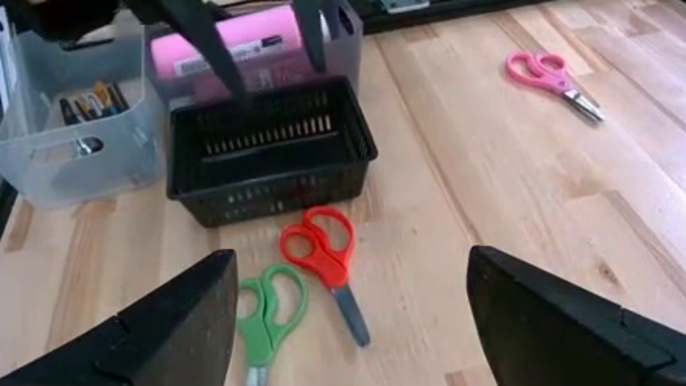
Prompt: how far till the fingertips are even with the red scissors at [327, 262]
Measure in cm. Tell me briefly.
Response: 22.4 centimeters along the approach axis.

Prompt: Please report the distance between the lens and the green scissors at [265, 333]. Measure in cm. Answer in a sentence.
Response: That's 32.8 centimeters.

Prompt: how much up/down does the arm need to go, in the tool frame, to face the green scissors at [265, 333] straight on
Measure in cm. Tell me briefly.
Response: Around 14.8 centimeters down, I think.

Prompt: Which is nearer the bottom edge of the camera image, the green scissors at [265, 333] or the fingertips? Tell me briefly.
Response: The green scissors at [265, 333] is closer to the bottom edge than the fingertips.

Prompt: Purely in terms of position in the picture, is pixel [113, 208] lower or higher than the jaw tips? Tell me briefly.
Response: In the picture, pixel [113, 208] appears higher than the jaw tips.

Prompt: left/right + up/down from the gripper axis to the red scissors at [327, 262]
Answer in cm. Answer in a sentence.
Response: To center the red scissors at [327, 262] on the tool axis, the gripper moves 0.3 centimeters to the left and 12.0 centimeters down.

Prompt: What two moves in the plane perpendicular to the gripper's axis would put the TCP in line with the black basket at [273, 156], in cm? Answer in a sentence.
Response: Move the gripper 5.0 centimeters to the left and 7.8 centimeters down.

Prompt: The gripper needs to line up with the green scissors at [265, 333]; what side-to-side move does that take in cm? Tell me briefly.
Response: Should be 4.4 centimeters to the left.

